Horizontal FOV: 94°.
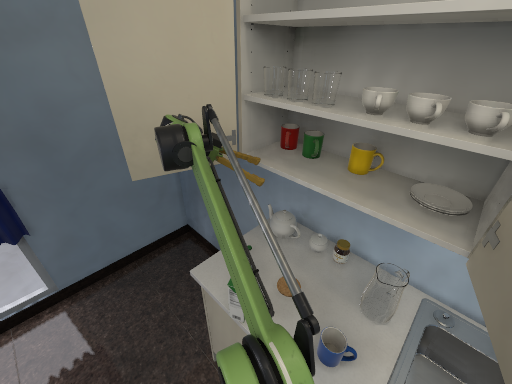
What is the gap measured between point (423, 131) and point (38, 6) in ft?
6.07

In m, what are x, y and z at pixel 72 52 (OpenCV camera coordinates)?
(-1.074, -0.816, 1.393)

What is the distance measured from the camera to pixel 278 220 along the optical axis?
1.19m

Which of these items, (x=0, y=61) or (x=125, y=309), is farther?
(x=125, y=309)

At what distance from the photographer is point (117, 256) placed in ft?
6.93

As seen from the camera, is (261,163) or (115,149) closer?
(261,163)

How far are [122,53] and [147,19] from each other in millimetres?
112

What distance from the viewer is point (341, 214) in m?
1.13

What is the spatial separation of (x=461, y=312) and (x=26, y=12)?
2.41 metres

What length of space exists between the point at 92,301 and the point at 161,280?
522 mm

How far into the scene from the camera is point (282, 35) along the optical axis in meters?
0.90

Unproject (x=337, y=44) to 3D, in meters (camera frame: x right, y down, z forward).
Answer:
(0.289, -0.524, 0.846)

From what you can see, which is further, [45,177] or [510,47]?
[45,177]

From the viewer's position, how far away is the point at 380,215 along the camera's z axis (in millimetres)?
663

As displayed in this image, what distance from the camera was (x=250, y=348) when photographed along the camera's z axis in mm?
315

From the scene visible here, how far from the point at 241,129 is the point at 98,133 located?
126.4 cm

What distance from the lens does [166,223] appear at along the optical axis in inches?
93.03

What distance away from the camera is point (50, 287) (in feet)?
5.99

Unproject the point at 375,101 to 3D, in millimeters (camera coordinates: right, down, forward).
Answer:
(311, -235, 619)

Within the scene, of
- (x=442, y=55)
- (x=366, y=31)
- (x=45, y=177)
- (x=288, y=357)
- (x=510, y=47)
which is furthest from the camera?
(x=45, y=177)

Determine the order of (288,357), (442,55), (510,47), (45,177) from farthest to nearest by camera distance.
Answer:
(45,177)
(442,55)
(510,47)
(288,357)

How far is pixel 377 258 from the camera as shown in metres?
1.08

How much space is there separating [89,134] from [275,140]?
1323 millimetres
